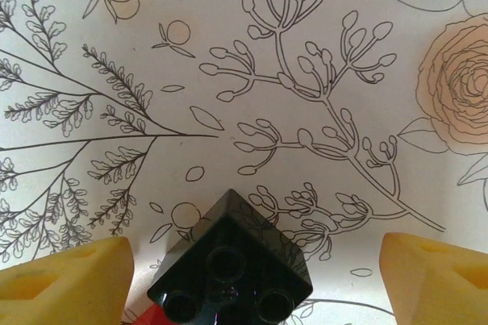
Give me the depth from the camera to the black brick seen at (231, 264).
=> 7.5 cm
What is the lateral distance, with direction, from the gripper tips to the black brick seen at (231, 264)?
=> left by 0.7 cm
